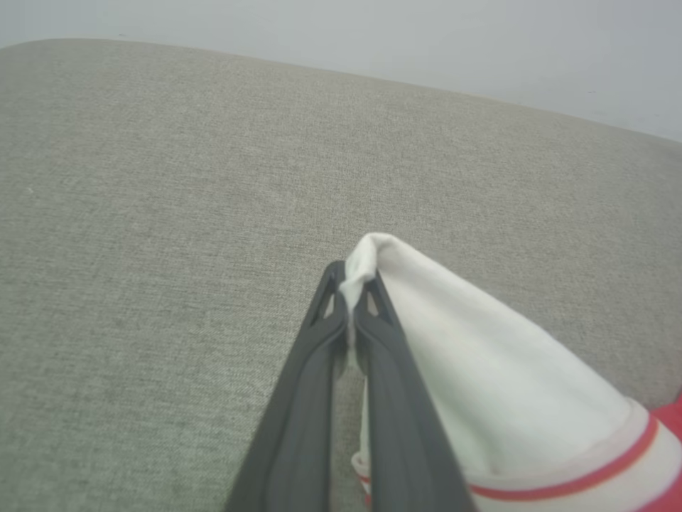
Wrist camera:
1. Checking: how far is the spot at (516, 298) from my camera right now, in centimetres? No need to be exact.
Approx. 19 centimetres.
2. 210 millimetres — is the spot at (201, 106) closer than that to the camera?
No.
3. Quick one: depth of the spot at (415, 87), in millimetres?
Approx. 353 millimetres.
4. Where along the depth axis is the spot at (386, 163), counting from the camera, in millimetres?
Approx. 252 millimetres.
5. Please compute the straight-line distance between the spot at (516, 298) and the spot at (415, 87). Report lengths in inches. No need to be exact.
Approx. 10 inches.
